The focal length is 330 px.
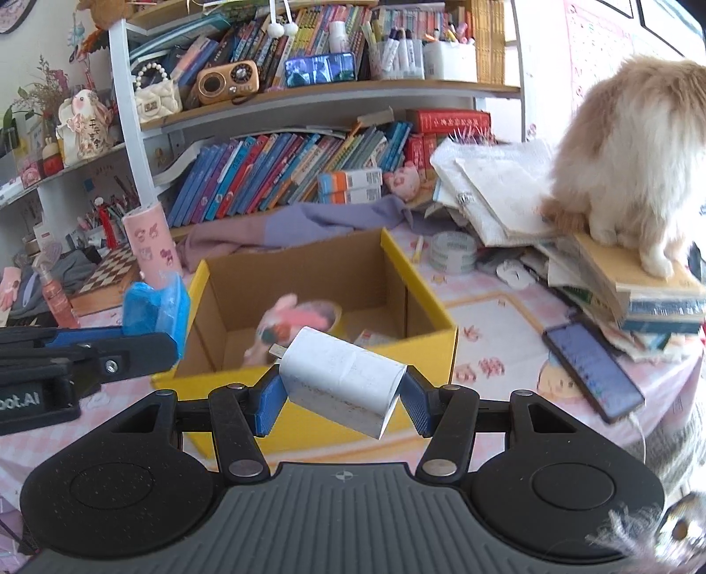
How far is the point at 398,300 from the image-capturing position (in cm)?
38.4

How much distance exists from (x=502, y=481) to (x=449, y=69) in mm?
769

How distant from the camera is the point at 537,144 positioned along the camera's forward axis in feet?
2.091

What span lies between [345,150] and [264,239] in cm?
29.4

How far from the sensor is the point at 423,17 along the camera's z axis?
579mm

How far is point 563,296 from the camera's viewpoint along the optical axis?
1.428 ft

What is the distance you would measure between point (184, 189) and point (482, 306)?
72.1 cm

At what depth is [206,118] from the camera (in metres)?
0.664

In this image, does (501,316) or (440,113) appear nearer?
(501,316)

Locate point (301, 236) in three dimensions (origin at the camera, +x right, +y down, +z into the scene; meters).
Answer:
(-0.084, -0.118, 0.669)

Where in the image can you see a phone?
(594, 369)

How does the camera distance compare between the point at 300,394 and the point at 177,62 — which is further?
the point at 177,62

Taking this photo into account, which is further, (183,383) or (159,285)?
(159,285)

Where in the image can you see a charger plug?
[342, 380]

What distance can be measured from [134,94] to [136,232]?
0.348m

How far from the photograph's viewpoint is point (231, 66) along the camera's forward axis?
551mm

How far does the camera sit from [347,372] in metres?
0.120

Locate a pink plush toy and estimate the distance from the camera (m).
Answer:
(291, 318), 0.325 m

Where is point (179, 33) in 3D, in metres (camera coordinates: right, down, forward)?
(-0.349, -0.560, 0.476)

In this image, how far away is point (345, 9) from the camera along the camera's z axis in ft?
1.794
